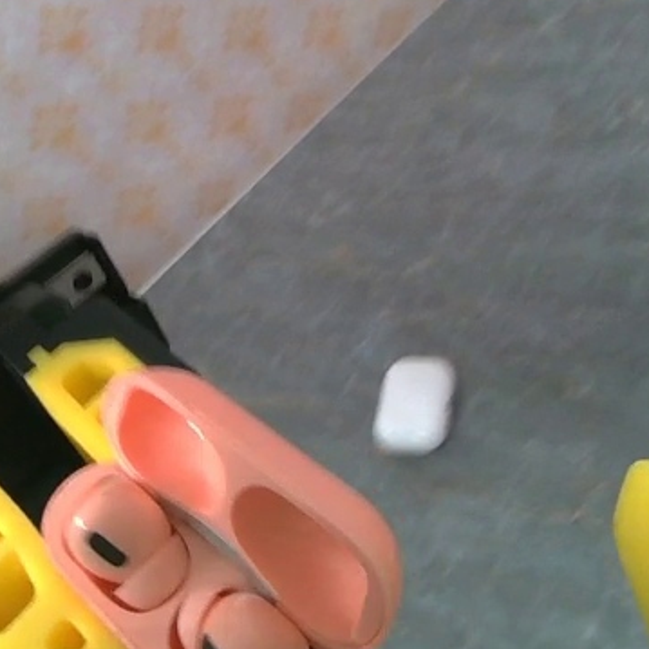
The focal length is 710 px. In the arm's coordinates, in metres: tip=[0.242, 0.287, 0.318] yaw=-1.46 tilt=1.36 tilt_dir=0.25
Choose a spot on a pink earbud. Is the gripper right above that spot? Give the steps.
Pink earbud: pixel (246, 631)
Where the gripper would land: (319, 534)
Error right in the picture ~ -0.016 m
Error up in the picture ~ -0.008 m
Picture right, in the arm's axes = (cos(yaw), sin(yaw)) = (cos(-1.46), sin(-1.46)) = (0.111, -0.994)
Picture up, in the arm's axes = (-sin(yaw), cos(yaw)) = (0.994, 0.111)
Move = error right * picture right + error up * picture up = -0.016 * (0.111, -0.994) + (-0.008) * (0.994, 0.111) = (-0.010, 0.015) m
Goal = tip + move = (0.242, 0.287) + (-0.010, 0.015) = (0.232, 0.302) m
Length of the move = sqrt((-0.010)**2 + 0.015**2) = 0.018 m
Lined up (within 0.02 m)? 0.018 < 0.02, so yes
